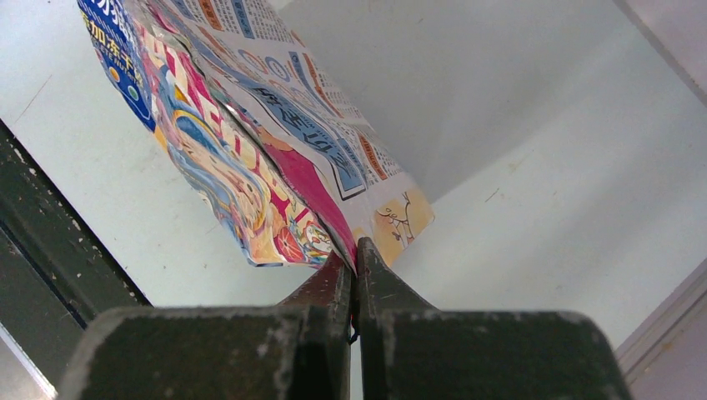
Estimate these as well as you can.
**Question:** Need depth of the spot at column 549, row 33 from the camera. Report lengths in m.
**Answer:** 0.474

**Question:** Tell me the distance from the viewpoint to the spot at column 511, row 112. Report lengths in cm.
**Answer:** 45.7

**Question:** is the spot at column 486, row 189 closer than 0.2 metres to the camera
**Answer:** no

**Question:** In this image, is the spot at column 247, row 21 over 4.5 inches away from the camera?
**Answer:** yes

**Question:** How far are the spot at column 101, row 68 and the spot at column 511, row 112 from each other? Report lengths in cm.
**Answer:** 50.2

